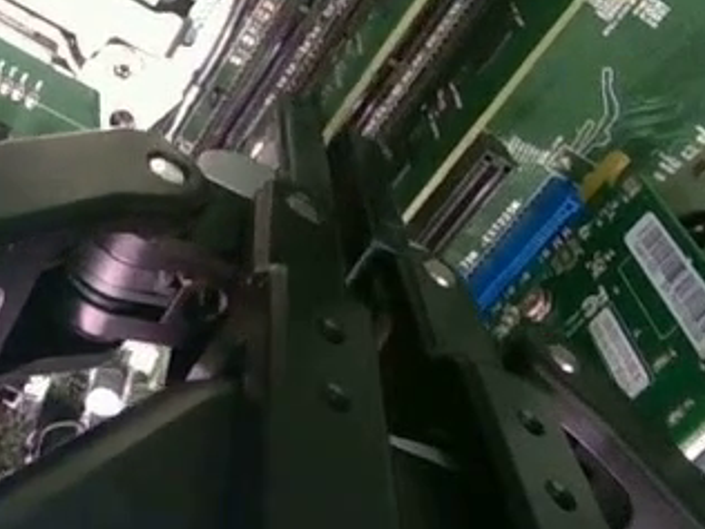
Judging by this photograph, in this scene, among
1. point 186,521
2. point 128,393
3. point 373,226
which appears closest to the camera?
point 186,521

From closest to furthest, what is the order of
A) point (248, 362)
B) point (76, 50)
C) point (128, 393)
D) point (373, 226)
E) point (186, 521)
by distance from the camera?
point (186, 521) < point (248, 362) < point (373, 226) < point (76, 50) < point (128, 393)

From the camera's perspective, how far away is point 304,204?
0.128 m

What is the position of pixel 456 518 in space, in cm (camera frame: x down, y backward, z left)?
(2.5, -9.0, -1.0)

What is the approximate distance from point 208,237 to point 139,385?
10.6 cm

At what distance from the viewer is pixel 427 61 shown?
17.3 centimetres

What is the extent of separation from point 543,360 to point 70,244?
0.216 feet

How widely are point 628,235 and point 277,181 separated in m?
0.070

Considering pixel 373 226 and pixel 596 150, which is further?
pixel 596 150

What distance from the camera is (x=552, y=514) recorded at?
8.7 centimetres

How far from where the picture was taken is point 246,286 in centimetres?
11.2

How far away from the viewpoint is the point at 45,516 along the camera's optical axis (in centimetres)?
6.6

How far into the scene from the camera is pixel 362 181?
149mm

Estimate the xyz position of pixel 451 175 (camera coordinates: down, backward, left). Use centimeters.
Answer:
(-1.9, -18.5, -2.0)

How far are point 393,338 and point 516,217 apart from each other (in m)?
0.084

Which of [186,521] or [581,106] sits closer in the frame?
[186,521]

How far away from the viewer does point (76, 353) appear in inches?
4.16

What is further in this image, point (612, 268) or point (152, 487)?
point (612, 268)

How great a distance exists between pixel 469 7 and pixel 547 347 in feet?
0.232

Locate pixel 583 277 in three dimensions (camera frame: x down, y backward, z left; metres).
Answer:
(0.002, -0.172, -0.043)

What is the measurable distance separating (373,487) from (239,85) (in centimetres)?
11.3

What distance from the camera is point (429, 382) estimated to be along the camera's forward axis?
0.358 feet

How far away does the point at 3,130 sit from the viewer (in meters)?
0.178
